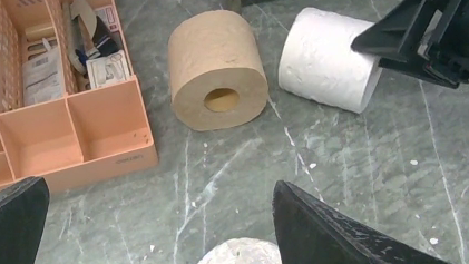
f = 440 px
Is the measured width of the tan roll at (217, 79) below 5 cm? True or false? false
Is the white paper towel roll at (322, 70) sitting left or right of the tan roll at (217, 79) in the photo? right
